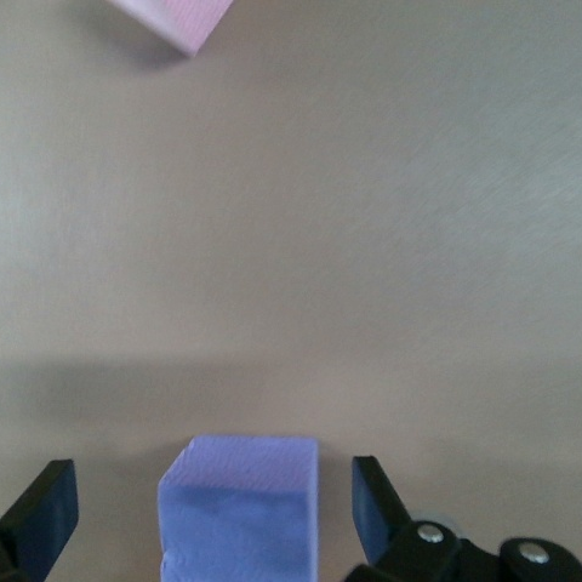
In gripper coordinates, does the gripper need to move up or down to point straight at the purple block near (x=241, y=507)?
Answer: You'd move down.
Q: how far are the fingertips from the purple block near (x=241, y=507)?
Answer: About 23 millimeters straight-line.
